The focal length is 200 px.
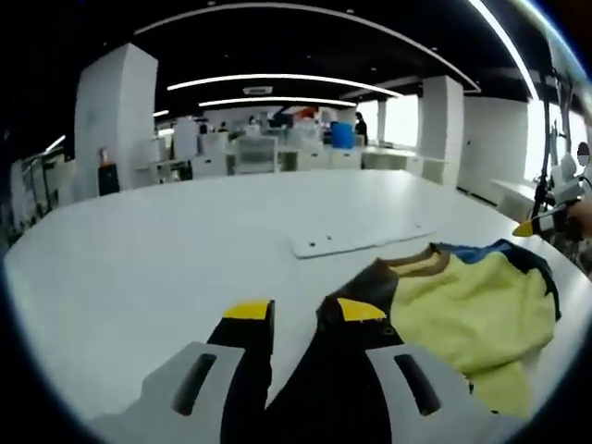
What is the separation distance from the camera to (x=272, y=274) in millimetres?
240

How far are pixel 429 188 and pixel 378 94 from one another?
225.80 inches

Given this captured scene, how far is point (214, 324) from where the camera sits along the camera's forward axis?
16.2 centimetres

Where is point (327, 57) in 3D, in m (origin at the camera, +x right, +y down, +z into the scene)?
(0.475, -3.205, 2.912)

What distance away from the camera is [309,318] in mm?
177

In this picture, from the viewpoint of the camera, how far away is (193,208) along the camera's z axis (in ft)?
1.452

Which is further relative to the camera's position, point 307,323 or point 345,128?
point 345,128

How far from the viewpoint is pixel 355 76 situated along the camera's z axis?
372.2 centimetres

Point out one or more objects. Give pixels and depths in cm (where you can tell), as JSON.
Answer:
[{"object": "white table", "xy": [138, 267], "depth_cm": 22.1}, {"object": "template", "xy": [361, 240], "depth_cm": 31.1}, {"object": "white pillar", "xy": [111, 119]}]

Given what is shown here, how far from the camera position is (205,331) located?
0.498ft

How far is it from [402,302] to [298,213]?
283 mm

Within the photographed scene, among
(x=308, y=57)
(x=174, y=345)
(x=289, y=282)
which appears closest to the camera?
(x=174, y=345)

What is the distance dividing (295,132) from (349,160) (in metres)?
0.710

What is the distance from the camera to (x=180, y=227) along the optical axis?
0.351 meters

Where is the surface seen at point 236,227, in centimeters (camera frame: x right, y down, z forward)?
(-12.8, 1.5, 35.6)

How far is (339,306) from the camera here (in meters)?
0.097

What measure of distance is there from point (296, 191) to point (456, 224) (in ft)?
1.450

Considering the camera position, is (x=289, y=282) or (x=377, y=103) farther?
(x=377, y=103)
